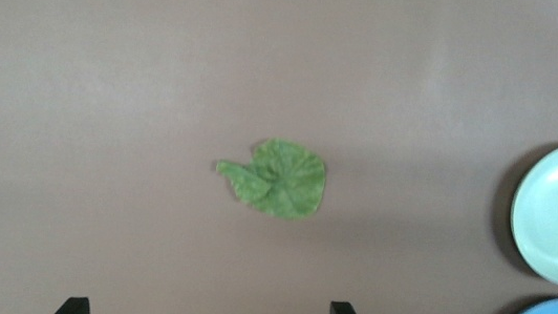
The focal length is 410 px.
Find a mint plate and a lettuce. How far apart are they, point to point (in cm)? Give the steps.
Mint plate: at (548, 215), depth ≈ 55.6 cm
Lettuce: at (277, 180), depth ≈ 55.3 cm
Difference in the image plane ≈ 37.8 cm
Depth difference = 55.6 - 55.3 = 0.3 cm
Total distance = sqrt(difference in the image plane^2 + depth difference^2) = sqrt(37.8^2 + 0.3^2) = 37.8 cm
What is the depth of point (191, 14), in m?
0.535
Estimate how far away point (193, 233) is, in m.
0.563
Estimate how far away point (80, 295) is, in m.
0.570
